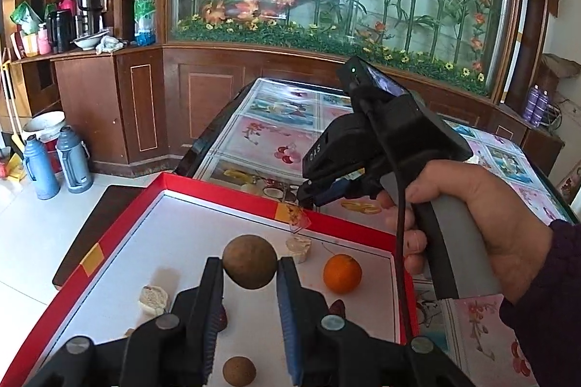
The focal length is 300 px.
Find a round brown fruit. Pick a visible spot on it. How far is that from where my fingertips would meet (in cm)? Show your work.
Where the fingertips would meet: pixel (246, 270), depth ≈ 13.1 cm
Round brown fruit: pixel (249, 259), depth ≈ 11.3 cm
Ahead = object depth - fingertip depth = 11.3 - 13.1 = -1.8 cm
Right of the fingertips ≈ 0.1 cm
Down from the fingertips ≈ -0.9 cm
Distance = sqrt(ahead^2 + right^2 + down^2) = sqrt((-1.8)^2 + 0.1^2 + (-0.9)^2) = 2.0 cm
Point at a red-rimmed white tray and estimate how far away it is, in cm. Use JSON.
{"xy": [182, 222], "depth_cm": 28.4}
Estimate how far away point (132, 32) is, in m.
1.26
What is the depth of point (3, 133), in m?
1.56
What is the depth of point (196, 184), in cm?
29.9
